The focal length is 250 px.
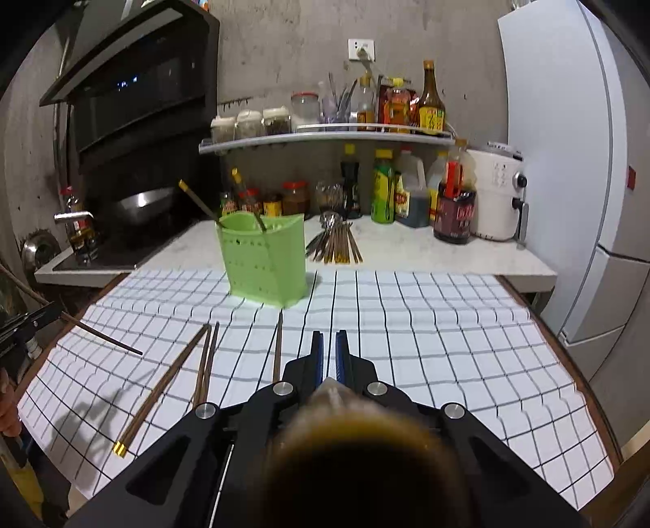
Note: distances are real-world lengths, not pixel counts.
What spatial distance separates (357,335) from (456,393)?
15.6 centimetres

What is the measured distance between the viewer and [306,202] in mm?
794

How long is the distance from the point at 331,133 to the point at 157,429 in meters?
0.737

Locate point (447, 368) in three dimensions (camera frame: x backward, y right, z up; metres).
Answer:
(-0.273, 0.149, -0.114)

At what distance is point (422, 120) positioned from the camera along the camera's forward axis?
23.25 inches

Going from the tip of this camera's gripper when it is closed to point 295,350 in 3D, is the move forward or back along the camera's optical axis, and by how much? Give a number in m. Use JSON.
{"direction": "forward", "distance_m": 0.186}

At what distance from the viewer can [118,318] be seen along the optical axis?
35.3cm

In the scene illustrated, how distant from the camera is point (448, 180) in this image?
57.2 centimetres

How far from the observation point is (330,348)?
0.322 meters

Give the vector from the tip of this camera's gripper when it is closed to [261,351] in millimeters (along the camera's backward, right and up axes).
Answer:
(-184, -90, -60)

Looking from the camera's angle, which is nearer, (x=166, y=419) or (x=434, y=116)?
(x=166, y=419)

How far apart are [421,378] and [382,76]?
2.758ft

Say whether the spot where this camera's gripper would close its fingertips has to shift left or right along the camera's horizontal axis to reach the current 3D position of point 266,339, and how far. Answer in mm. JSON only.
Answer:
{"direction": "left", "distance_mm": 86}

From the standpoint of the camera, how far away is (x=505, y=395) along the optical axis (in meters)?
0.220

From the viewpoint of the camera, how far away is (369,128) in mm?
629

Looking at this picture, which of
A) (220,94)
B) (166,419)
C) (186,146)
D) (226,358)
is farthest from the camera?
(186,146)

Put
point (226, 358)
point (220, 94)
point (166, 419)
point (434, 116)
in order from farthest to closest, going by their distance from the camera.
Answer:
point (220, 94) > point (434, 116) > point (226, 358) > point (166, 419)

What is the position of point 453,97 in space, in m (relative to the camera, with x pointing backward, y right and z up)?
(-0.616, 0.436, 0.623)

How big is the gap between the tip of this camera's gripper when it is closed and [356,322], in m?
0.235

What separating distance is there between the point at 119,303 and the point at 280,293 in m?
0.367

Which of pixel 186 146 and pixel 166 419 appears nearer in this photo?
pixel 166 419

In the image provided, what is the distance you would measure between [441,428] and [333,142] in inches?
32.69

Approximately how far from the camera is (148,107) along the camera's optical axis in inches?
23.75

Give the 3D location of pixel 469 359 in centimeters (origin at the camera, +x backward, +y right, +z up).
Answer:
(-28.3, 18.7, -10.9)

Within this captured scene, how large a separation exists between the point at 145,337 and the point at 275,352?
0.230 meters

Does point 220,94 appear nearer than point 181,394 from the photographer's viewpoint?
No

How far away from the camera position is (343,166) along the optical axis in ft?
2.457
